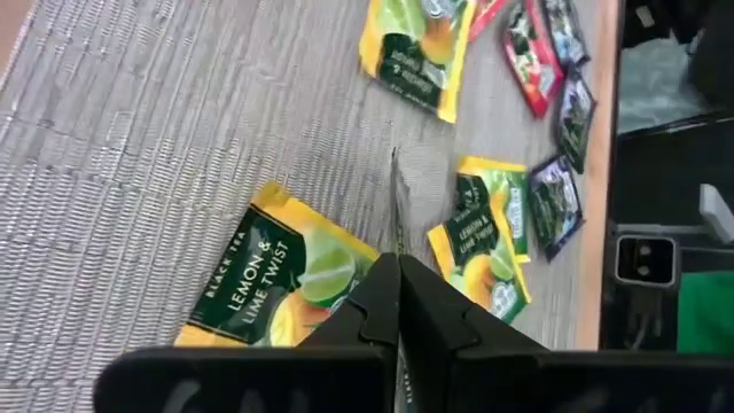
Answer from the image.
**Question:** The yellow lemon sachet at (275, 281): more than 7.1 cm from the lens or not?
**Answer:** Yes

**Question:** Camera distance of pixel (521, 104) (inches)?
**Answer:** Looks like 10.3 in.

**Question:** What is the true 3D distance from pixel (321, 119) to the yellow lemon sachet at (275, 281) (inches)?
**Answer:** About 2.7 in.

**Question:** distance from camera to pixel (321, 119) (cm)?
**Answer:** Roughly 15.4 cm.

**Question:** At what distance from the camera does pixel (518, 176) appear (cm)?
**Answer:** I'd estimate 25.1 cm.

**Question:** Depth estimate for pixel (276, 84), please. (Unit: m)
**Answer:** The depth is 0.142 m.

